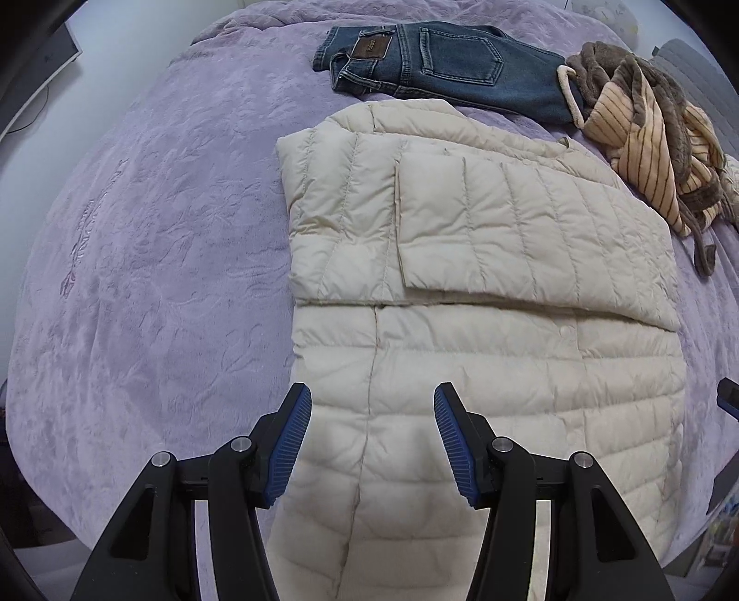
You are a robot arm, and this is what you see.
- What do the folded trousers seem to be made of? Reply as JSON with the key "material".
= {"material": "denim"}
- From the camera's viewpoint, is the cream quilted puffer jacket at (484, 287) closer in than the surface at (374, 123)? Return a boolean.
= true
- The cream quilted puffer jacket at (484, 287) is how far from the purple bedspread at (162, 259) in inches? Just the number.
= 11.3
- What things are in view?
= A partly folded cream puffer jacket, folded blue jeans, a striped brown and tan bundle of fabric, a purple bed cover and black gripper jaws with blue pads.
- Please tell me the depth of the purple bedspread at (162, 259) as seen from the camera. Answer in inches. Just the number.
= 8.8
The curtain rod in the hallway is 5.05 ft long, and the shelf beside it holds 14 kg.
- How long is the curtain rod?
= The curtain rod is 5.05 ft long.
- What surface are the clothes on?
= A bed with a purple cover
